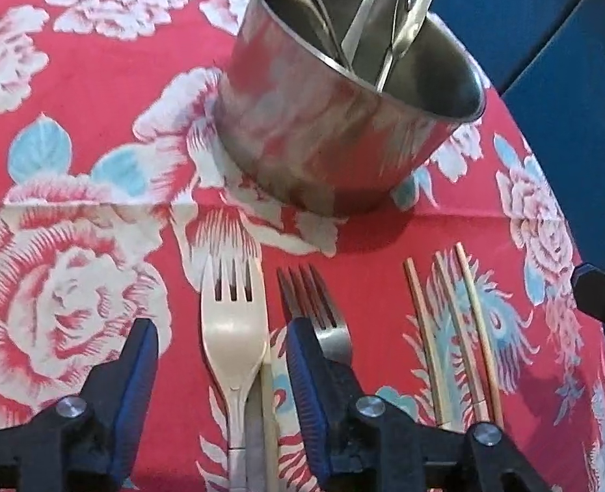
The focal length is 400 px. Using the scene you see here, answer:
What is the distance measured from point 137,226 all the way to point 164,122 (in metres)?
0.062

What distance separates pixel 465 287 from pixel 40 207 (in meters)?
0.226

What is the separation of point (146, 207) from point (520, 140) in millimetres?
362

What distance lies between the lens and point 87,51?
188mm

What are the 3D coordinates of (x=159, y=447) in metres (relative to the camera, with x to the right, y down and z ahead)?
(-0.048, 0.073, 0.124)

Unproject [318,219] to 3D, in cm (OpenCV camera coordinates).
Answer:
(0.8, -1.3, 19.6)

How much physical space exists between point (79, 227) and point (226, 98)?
9.1cm

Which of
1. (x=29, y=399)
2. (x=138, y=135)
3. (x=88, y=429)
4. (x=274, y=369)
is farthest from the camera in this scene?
(x=138, y=135)

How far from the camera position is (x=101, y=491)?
0.059 metres

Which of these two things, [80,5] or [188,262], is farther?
[80,5]

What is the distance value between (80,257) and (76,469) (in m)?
0.103

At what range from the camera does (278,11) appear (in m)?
0.157

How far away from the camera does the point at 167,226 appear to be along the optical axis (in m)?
0.162

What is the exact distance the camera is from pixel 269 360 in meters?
0.155

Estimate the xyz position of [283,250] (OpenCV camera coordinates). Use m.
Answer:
(-0.008, 0.002, 0.181)

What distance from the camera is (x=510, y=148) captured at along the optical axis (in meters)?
0.334

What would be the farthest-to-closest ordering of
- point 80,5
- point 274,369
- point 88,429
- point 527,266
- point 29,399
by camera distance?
point 527,266
point 80,5
point 274,369
point 29,399
point 88,429

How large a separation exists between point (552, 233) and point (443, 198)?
5.62 inches

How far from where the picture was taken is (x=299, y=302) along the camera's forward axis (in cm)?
16.9

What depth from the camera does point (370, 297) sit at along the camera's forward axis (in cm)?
19.0

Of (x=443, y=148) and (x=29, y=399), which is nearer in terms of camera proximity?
(x=29, y=399)

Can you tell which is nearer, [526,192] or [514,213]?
[514,213]

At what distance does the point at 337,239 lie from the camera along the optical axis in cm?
19.6
